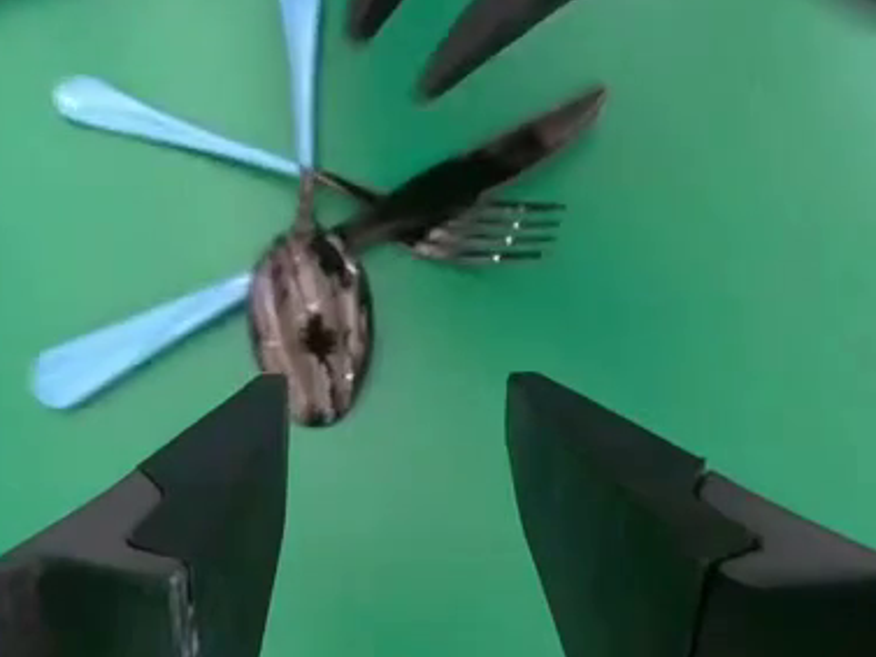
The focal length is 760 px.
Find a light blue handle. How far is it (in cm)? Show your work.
Pixel: (75, 370)
Opposite edges: (34, 389), (240, 304)
Size in the image = sqrt((240 - 34)^2 + (389 - 304)^2) = 223 px
Real size: about 7.6 cm
Distance from the camera = focal length * real size / size in the image = 760 * 7.6 / 223 = 25.9 cm
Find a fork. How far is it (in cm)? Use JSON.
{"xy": [500, 233], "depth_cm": 26.8}
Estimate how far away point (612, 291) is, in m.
0.256
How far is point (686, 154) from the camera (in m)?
0.274
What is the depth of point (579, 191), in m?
0.272
